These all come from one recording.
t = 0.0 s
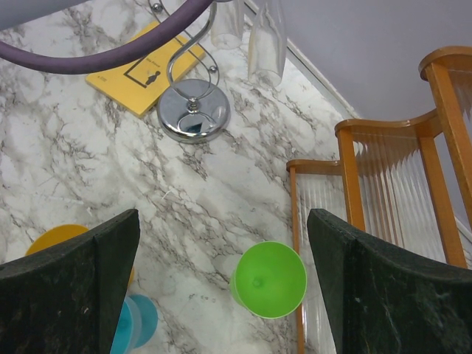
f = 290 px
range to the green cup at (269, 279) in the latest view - 40.3cm.
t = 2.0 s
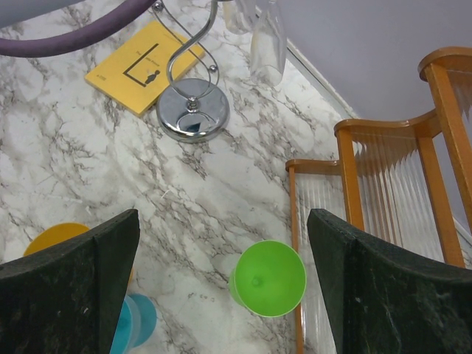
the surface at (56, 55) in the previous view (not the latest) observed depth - 62.4cm.
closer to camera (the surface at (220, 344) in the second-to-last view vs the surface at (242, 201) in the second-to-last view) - The surface at (220, 344) in the second-to-last view.
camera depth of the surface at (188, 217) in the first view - 51.3cm.
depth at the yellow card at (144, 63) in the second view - 61.5cm.
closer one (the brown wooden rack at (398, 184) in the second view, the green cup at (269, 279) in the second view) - The green cup.
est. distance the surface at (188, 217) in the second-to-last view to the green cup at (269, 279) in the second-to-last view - 18.5cm.
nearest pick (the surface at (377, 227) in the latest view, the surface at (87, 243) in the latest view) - The surface at (87, 243) in the latest view.
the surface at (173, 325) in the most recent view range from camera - 44.6cm.
